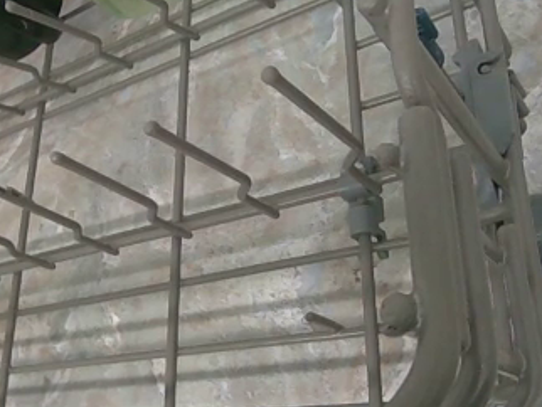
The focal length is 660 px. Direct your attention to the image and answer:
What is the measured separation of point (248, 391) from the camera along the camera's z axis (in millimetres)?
283

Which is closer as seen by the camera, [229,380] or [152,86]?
[229,380]

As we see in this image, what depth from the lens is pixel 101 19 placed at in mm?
421

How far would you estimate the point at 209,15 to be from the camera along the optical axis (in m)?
0.374

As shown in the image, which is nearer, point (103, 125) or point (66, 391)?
point (66, 391)

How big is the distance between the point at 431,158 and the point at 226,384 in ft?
0.698

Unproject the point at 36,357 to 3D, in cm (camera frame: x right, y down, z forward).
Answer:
(-13.1, 8.6, 36.1)

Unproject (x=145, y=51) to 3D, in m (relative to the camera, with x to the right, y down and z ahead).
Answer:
(-0.075, -0.091, 0.387)

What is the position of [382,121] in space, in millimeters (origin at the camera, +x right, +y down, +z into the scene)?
(49, -36, 293)

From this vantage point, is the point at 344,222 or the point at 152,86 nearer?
the point at 344,222

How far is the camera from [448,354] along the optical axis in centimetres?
9.0

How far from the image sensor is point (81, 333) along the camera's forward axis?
348 millimetres

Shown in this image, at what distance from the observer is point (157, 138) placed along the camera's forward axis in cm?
35.8

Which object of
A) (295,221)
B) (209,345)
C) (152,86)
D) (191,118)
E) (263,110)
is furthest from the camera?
(152,86)

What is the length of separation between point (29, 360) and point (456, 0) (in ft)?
0.950

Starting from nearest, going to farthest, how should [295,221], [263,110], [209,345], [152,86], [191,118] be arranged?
[209,345]
[295,221]
[263,110]
[191,118]
[152,86]

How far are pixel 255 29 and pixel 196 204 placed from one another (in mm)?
99

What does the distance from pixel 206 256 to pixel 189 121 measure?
81mm

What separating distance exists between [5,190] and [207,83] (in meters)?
0.146

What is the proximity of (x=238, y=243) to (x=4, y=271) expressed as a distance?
138mm

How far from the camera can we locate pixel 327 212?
0.958 feet

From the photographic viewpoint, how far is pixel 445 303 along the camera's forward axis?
0.093 metres

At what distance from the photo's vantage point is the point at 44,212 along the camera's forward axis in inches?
14.69
